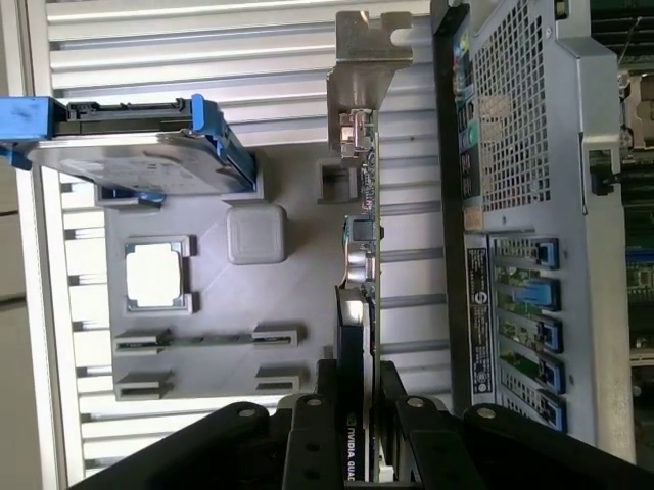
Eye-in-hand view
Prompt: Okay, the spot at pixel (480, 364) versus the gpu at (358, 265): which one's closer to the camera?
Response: the gpu at (358, 265)

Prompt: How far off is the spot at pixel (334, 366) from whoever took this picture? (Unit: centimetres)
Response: 15.0 cm

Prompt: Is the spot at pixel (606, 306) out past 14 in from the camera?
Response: no

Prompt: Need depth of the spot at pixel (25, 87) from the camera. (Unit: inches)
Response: 13.3 in

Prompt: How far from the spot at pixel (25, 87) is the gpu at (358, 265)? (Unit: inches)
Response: 13.9 in

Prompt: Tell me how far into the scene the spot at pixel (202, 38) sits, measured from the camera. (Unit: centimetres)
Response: 33.8 cm

